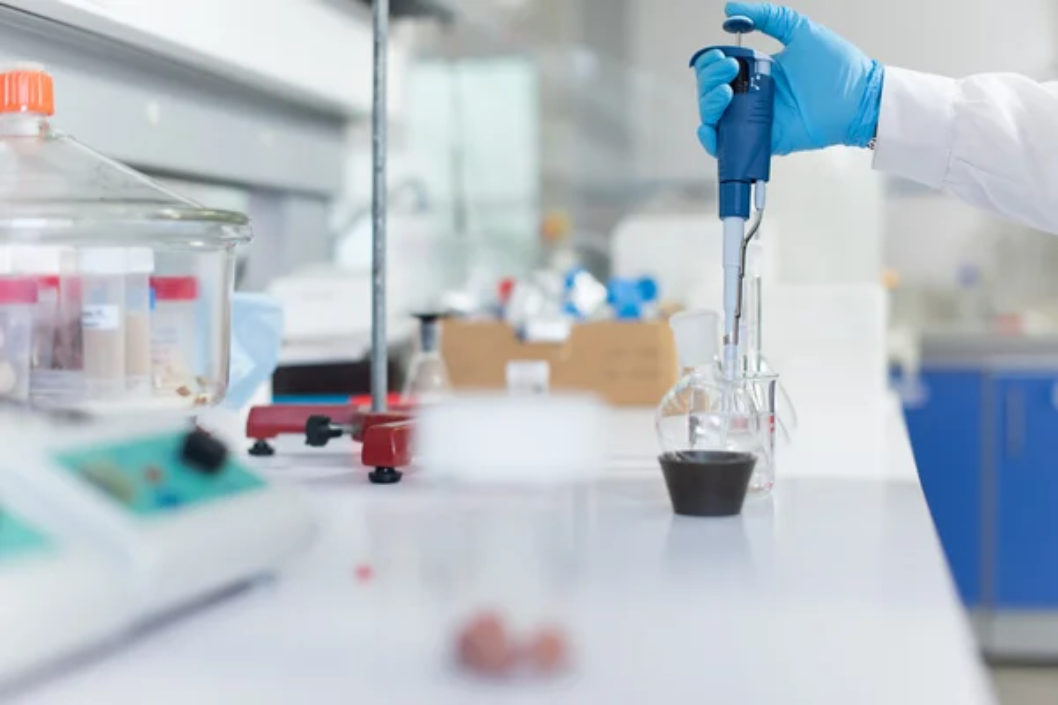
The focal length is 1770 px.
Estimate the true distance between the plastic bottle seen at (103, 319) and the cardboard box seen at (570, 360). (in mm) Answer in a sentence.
Going straight from the plastic bottle seen at (103, 319) to the cardboard box seen at (570, 360) covers 744 millimeters.
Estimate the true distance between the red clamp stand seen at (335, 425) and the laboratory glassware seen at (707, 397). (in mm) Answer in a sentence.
Going straight from the red clamp stand seen at (335, 425) to the laboratory glassware seen at (707, 397) covers 309 millimeters.
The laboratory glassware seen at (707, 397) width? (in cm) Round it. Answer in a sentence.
To fit around the laboratory glassware seen at (707, 397), the fingers should spread 8 centimeters.
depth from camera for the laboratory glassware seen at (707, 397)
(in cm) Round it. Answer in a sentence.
The depth of the laboratory glassware seen at (707, 397) is 131 centimeters.
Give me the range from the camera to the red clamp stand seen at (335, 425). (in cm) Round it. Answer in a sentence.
The camera is separated from the red clamp stand seen at (335, 425) by 142 centimeters.
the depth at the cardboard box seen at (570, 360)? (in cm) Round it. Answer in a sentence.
The distance from the camera to the cardboard box seen at (570, 360) is 190 centimeters.
